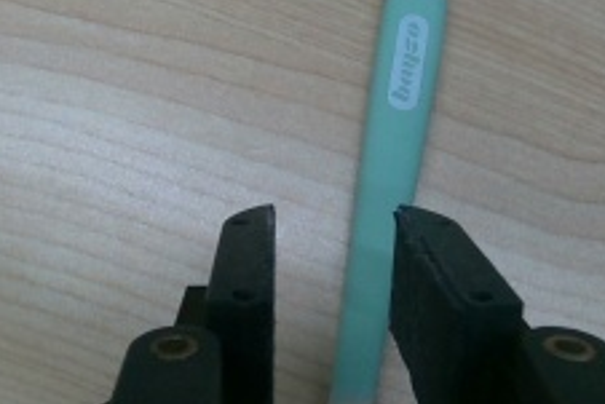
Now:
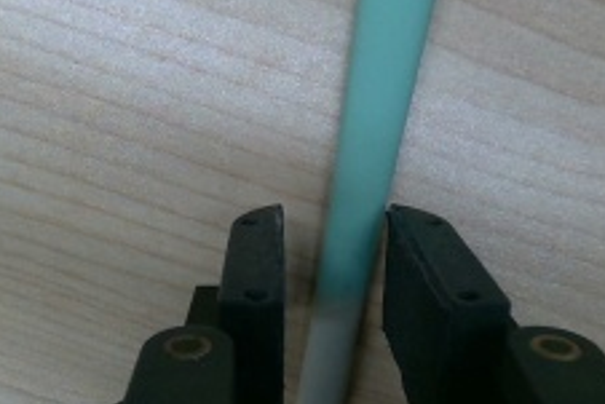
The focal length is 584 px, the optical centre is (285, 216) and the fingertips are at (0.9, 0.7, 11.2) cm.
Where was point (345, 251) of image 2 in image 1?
[357, 352]
